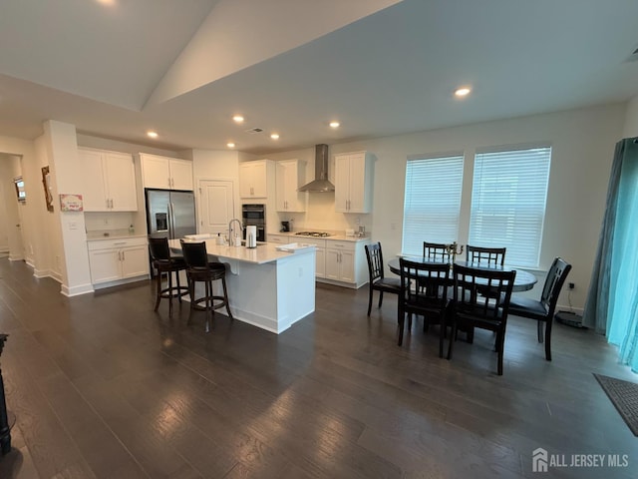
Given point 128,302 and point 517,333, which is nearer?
point 517,333

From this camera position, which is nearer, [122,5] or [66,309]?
[122,5]

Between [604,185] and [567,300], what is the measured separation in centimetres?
160

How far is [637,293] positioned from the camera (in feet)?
7.80

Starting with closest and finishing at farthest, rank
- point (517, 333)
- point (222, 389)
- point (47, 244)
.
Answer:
point (222, 389) → point (517, 333) → point (47, 244)

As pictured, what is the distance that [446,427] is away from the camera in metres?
1.75

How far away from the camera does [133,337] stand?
291 centimetres

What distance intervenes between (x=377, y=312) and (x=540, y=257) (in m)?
2.52

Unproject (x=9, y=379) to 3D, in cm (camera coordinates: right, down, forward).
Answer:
(-261, 118, 218)

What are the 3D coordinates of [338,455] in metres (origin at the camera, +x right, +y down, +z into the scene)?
(0.12, 1.29, 1.55)

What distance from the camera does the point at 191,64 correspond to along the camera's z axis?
2.89 meters

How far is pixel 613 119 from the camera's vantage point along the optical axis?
3223 mm

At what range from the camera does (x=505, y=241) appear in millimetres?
3977

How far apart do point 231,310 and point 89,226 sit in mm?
3790

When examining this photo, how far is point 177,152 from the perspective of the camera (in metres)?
5.97

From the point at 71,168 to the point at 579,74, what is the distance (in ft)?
22.4

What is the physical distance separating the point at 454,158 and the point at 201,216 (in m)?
5.20

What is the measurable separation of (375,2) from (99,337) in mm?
4095

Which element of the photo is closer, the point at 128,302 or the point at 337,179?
the point at 128,302

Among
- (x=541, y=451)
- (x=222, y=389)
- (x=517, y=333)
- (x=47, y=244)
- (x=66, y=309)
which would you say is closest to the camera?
(x=541, y=451)

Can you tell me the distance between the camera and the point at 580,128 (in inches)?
134

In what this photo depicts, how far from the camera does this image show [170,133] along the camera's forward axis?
181 inches

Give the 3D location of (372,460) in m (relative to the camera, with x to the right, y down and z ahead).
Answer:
(0.31, 1.30, 1.52)
